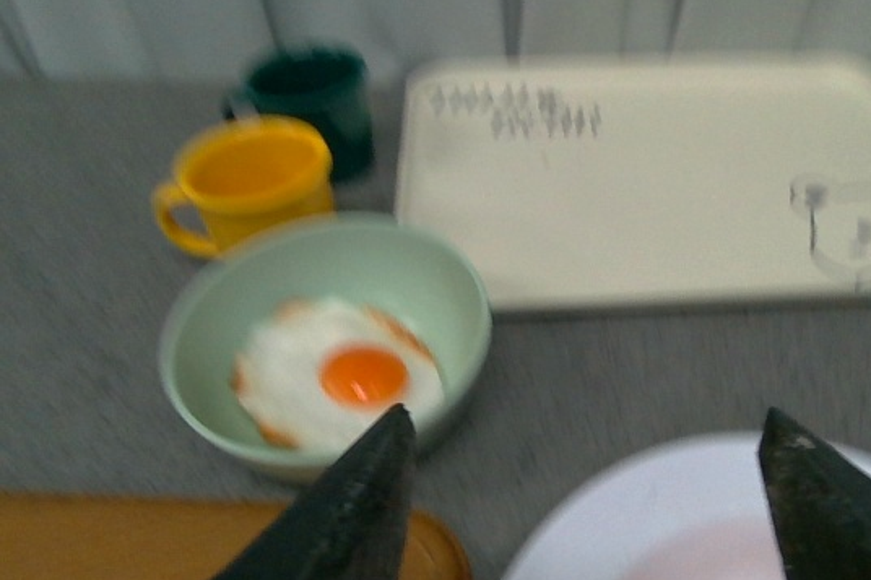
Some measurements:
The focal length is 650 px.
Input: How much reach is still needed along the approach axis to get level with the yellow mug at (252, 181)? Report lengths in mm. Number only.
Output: 276
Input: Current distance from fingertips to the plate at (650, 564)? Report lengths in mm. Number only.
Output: 163
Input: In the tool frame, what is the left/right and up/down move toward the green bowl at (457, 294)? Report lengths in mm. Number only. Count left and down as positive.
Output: +39, +78
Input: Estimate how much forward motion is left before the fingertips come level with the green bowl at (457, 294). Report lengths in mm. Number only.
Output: 188
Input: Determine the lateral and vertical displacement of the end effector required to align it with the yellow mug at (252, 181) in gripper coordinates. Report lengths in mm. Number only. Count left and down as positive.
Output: +161, +52
